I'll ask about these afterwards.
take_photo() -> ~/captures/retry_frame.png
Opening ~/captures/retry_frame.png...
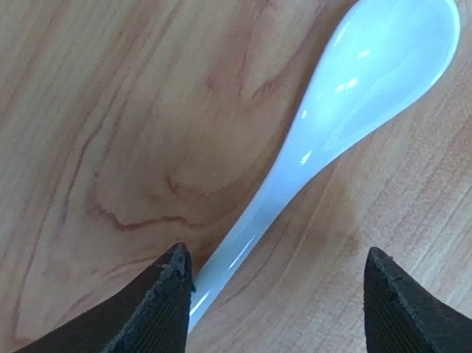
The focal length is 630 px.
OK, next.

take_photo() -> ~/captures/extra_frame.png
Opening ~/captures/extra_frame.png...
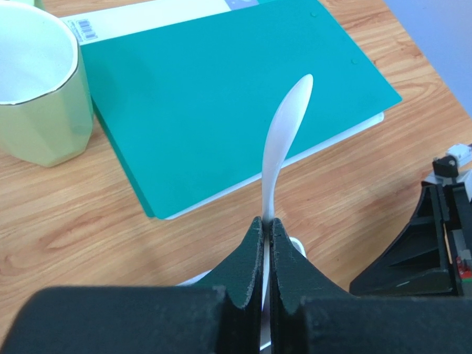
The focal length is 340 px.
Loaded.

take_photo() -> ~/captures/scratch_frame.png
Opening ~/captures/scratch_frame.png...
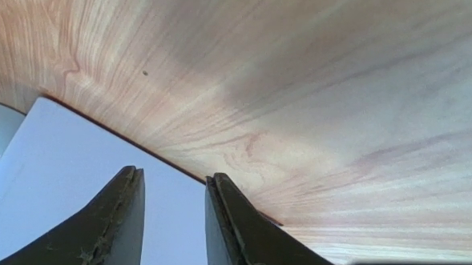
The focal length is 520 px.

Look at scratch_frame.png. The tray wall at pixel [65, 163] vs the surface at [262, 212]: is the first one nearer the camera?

Yes.

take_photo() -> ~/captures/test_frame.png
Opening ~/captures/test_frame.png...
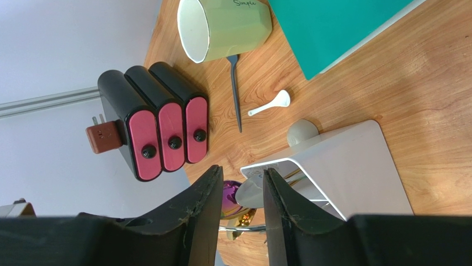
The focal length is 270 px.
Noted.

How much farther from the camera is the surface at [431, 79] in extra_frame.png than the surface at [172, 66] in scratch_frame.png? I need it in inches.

13.6in.

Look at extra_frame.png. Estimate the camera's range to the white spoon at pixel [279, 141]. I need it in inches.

5.0in.

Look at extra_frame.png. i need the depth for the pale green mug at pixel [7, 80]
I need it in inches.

11.2in.

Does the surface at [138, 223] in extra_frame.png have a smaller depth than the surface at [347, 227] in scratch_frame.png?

No.

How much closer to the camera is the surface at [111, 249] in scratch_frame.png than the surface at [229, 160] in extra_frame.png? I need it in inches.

9.9in.

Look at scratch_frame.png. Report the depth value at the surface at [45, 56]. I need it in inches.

7.2in.

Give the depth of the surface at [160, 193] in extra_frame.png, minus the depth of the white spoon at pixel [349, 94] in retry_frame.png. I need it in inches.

6.7in.

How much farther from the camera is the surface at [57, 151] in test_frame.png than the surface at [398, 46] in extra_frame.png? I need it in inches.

12.5in.

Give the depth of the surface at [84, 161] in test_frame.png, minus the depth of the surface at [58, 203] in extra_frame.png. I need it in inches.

20.9in.

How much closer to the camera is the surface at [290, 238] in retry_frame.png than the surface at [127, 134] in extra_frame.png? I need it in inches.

6.8in.

